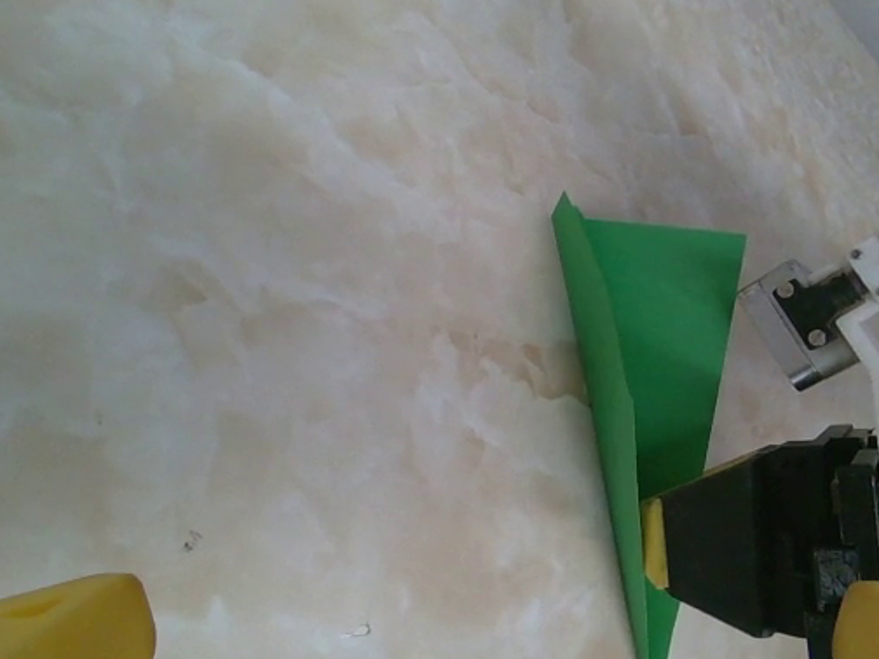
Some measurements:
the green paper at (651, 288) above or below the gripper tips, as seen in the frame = above
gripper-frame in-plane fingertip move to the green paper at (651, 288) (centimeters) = 6.9 right; 3.1 down
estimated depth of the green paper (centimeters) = 30.1
